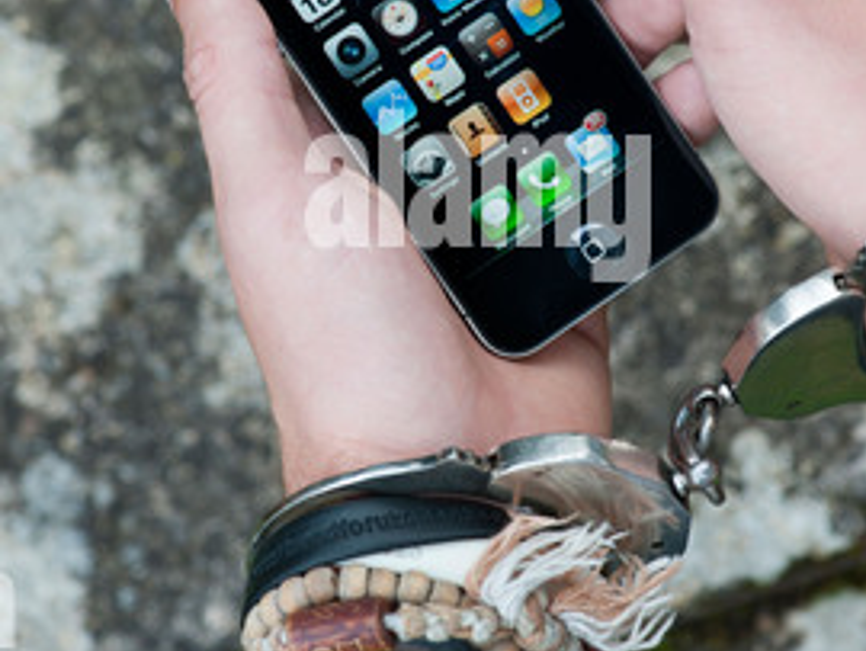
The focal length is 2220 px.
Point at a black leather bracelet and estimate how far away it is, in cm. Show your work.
Pixel: (364, 533)
Edge pixels: (251, 559), (498, 505)
Size in the image = √((498 - 251)² + (559 - 505)²) = 253 px
Real size ≈ 4.7 cm
Distance = focal length · real size / size in the image = 2220 · 4.7 / 253 = 41.2 cm
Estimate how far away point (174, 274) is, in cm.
56.1
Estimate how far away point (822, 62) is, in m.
0.439
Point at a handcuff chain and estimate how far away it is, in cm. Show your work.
Pixel: (697, 444)
Edge pixels: (684, 501), (704, 386)
Size in the image = √((704 - 684)² + (501 - 386)²) = 117 px
Real size ≈ 2.3 cm
Distance = focal length · real size / size in the image = 2220 · 2.3 / 117 = 43.6 cm
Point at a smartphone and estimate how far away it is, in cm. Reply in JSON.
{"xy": [463, 56], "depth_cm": 48.0}
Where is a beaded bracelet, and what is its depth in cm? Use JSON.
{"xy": [412, 623], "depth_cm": 40.3}
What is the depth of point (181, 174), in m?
0.563
